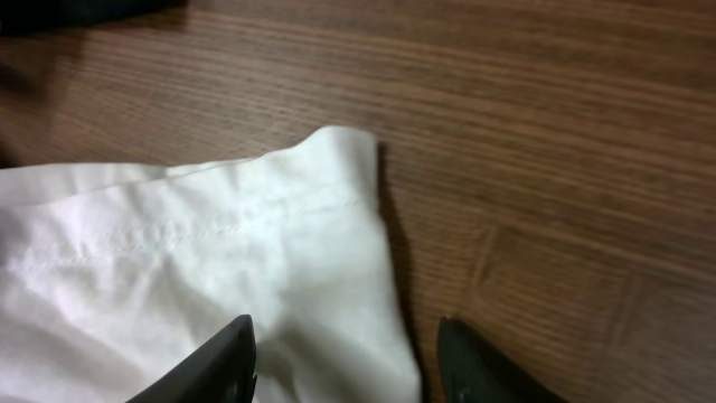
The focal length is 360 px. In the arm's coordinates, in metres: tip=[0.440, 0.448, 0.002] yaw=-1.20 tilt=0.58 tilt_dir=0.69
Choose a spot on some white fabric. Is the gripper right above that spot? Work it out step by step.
White fabric: at (150, 251)
Going straight down, the gripper lands at: (356, 330)
Gap right in the image ≈ -0.068 m
Gap up in the image ≈ 0.020 m
Image right, in the arm's axes = (cos(yaw), sin(yaw)) = (cos(-1.20), sin(-1.20)) = (0.362, -0.932)
Image up, in the arm's axes = (-sin(yaw), cos(yaw)) = (0.932, 0.362)
Move = gap right · image right + gap up · image up = -0.068 · (0.362, -0.932) + 0.020 · (0.932, 0.362) = (-0.006, 0.071) m
New position = tip + move = (0.440, 0.448) + (-0.006, 0.071) = (0.434, 0.519) m
Distance to move = √((-0.006)² + 0.071²) = 0.071 m
Lined up (within 0.02 m)? 0.071 ≥ 0.02, so no
